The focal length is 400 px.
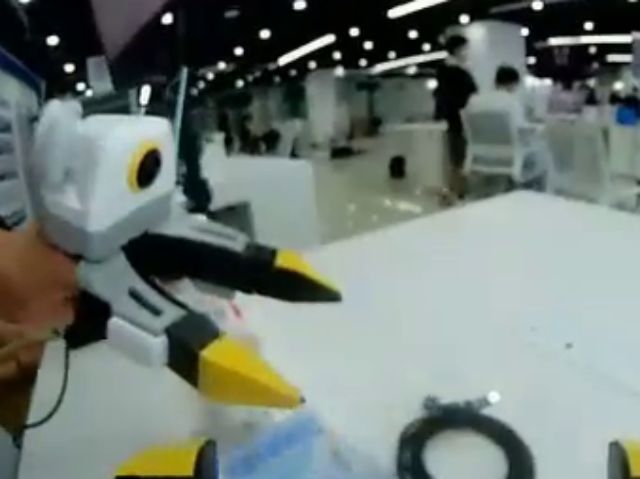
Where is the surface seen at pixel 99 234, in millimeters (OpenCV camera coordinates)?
(-113, -4, 182)

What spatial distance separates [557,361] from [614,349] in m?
0.07

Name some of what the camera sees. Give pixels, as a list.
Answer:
- cable (467, 464)

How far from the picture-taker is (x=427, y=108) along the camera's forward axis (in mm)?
5124

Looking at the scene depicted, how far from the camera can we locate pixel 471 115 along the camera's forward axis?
272.8cm

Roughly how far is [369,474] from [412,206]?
12.656ft

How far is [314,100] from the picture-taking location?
17.501 ft

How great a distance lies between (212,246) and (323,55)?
573.8 cm

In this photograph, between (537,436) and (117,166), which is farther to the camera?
(537,436)

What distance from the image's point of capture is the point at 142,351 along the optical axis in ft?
0.56

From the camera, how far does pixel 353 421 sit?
1.067 feet

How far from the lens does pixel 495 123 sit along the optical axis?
8.568 feet

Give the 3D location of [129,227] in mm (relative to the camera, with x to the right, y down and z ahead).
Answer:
(-106, -8, 204)

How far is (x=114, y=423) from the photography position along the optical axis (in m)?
0.36

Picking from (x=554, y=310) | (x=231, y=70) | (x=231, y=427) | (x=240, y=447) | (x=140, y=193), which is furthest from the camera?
(x=231, y=70)

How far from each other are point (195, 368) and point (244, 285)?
8.1 cm

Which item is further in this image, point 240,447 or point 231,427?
point 231,427

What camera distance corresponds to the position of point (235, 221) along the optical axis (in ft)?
6.91
